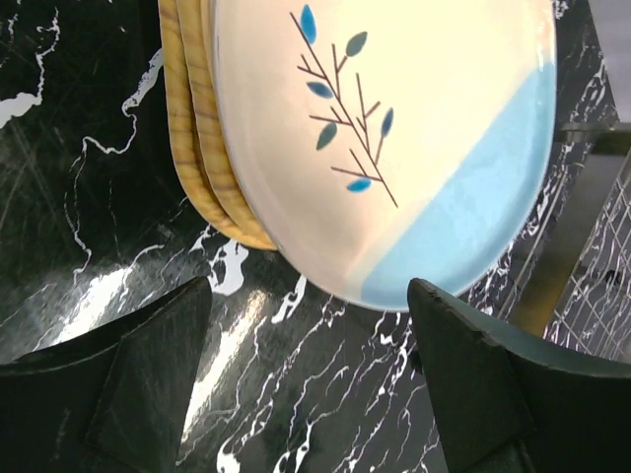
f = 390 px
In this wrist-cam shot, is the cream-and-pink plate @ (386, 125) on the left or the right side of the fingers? right
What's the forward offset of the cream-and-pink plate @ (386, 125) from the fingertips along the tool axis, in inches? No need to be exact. 3
